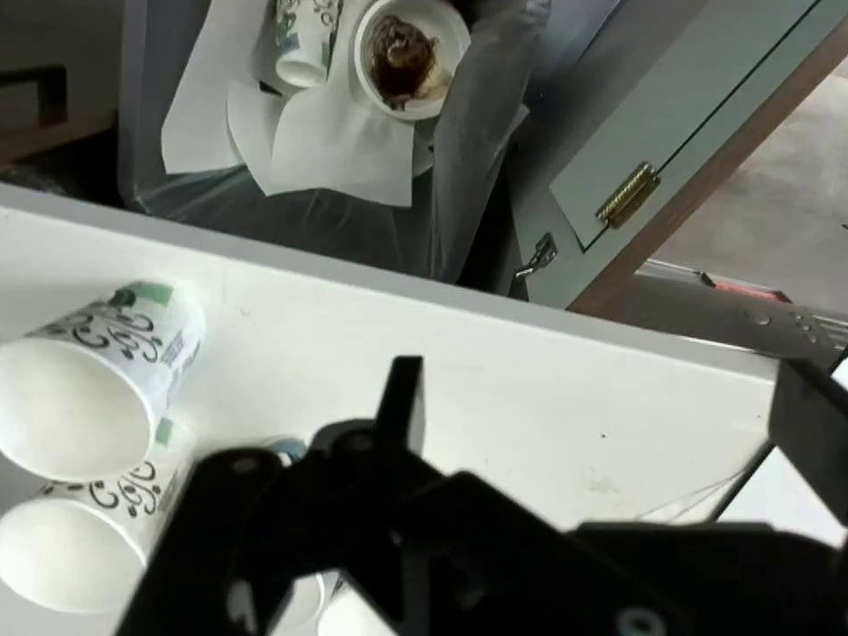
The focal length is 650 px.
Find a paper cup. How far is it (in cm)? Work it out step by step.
Location: (79, 382)
Edges: (67, 316), (138, 464)
Size in pixels = √((138 - 67)² + (464 - 316)²) = 164 px
Real size ≈ 8.5 cm
Distance from the camera = focal length · real size / size in pixels = 650 · 8.5 / 164 = 33.7 cm
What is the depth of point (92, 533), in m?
0.382
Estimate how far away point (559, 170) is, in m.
0.692
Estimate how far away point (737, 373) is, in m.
0.452
